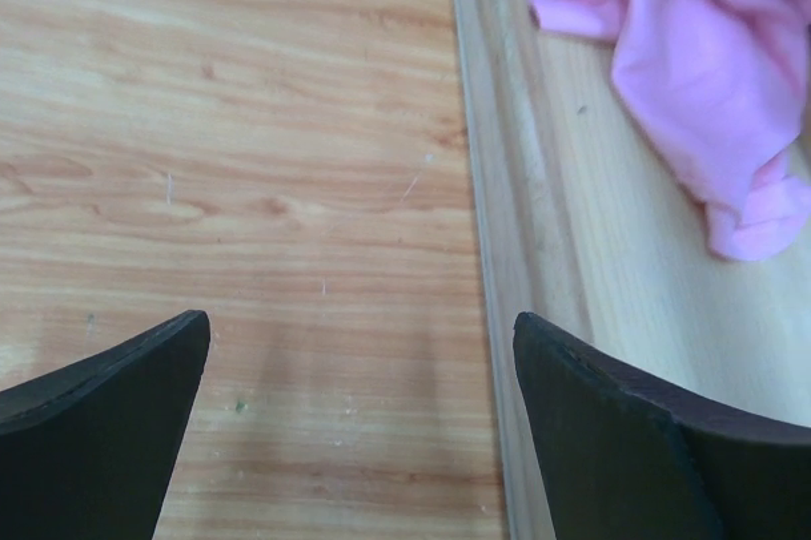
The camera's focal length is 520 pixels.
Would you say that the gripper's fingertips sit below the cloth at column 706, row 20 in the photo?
Yes
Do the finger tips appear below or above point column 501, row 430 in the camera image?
Above
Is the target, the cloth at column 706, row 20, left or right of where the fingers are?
Right
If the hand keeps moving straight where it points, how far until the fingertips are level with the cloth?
23.4 centimeters
